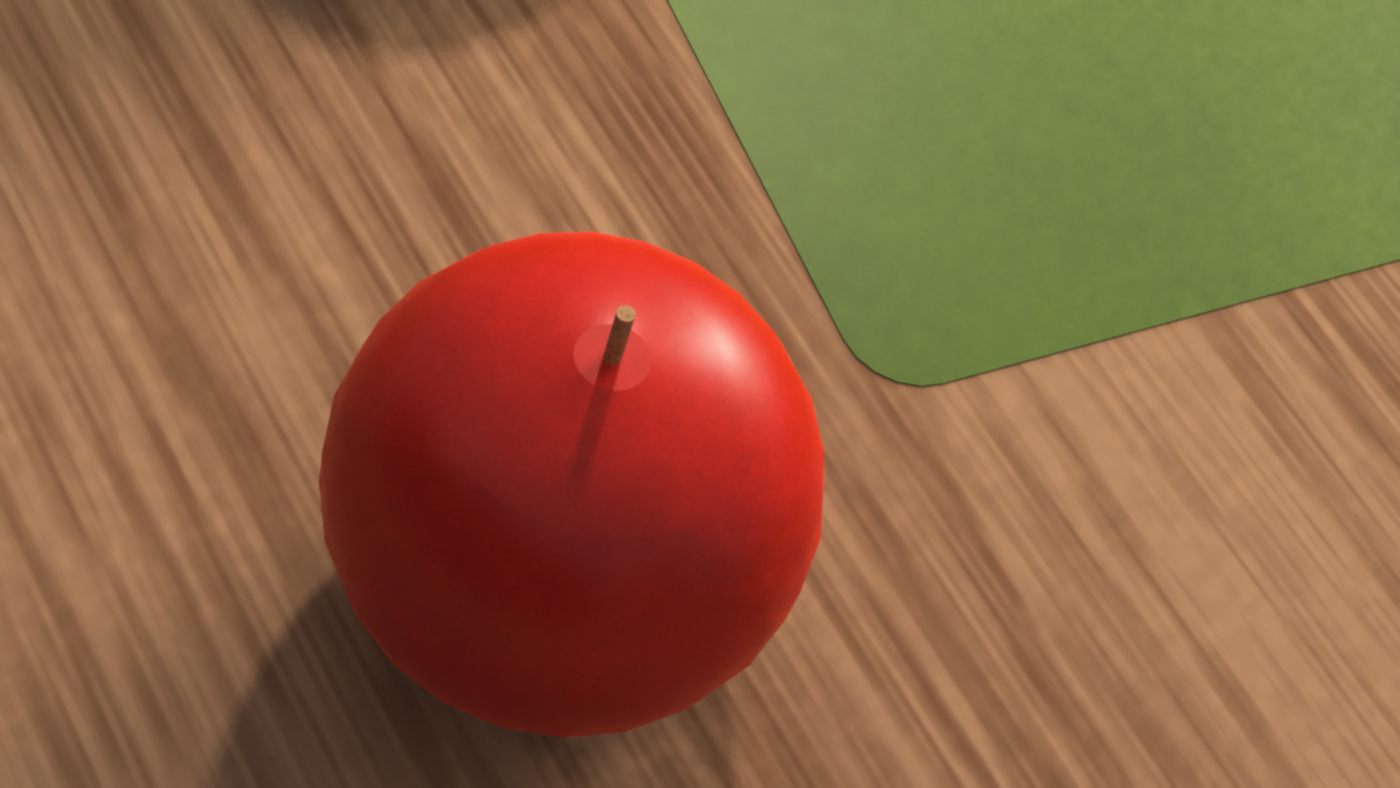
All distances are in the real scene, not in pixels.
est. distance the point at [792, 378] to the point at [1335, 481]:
12.9 cm
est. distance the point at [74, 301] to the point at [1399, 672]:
22.8 cm
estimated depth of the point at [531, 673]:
27.4 cm
